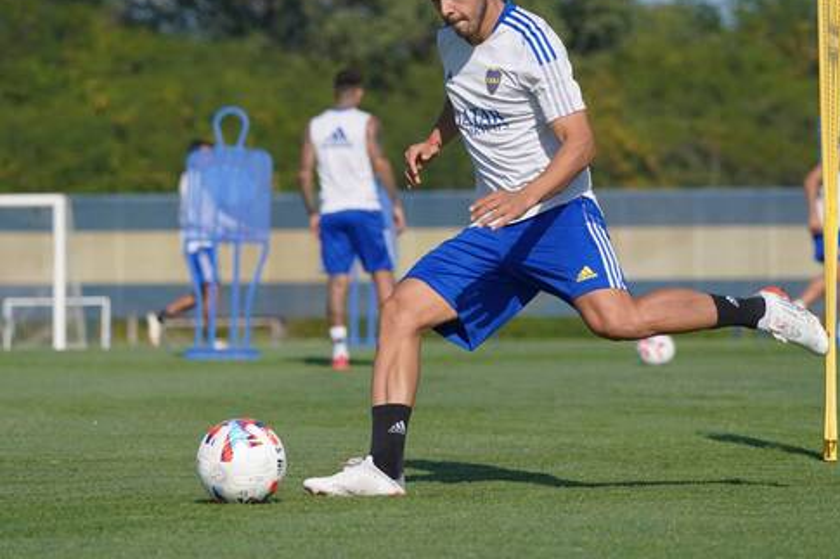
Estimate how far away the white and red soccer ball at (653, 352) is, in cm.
1834.4
